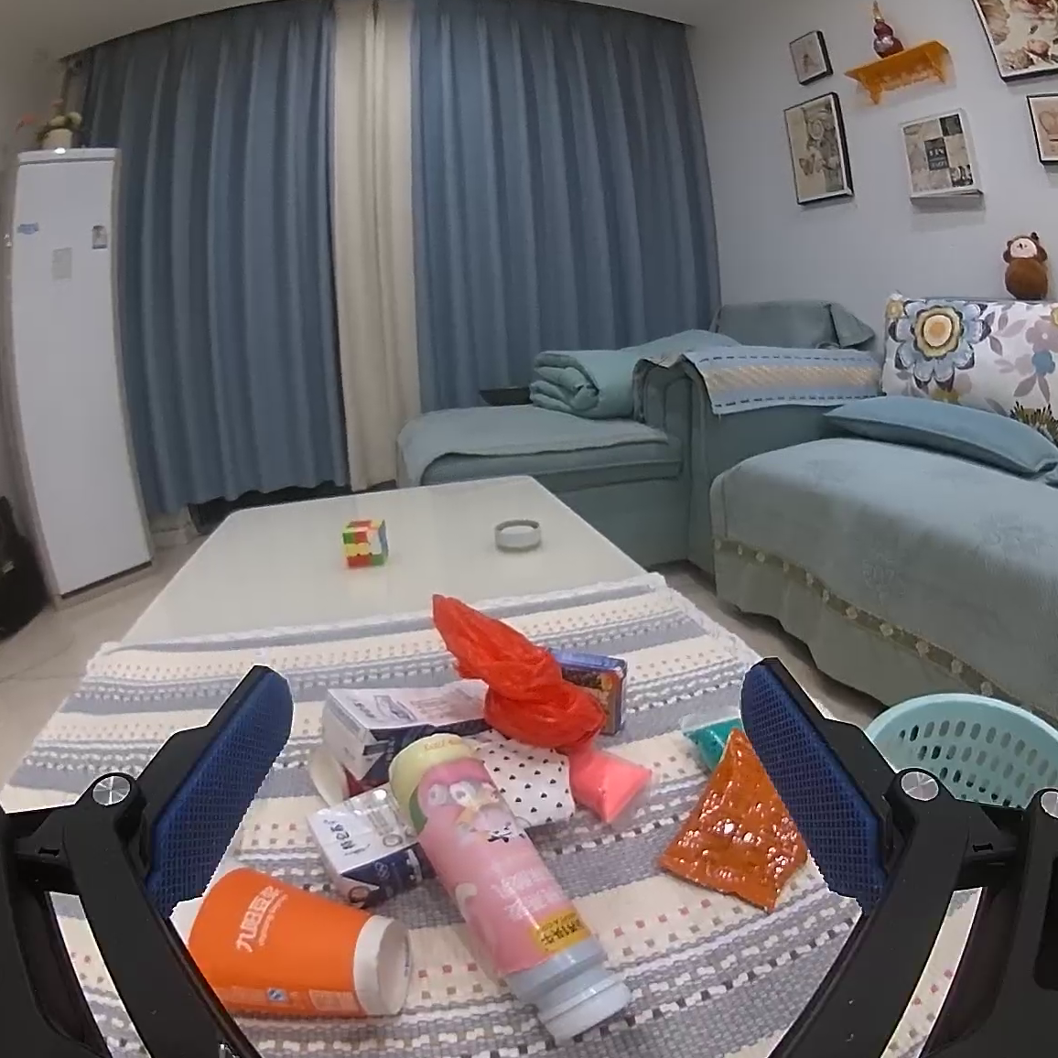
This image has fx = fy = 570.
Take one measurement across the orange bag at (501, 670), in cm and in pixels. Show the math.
True size ≈ 12.8 cm
Edge pixels: (433, 603), (579, 747)
Size in the image = √((579 - 433)² + (747 - 603)²) = 205 px
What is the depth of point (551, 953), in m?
0.183
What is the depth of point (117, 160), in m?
1.449
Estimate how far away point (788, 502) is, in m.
1.085
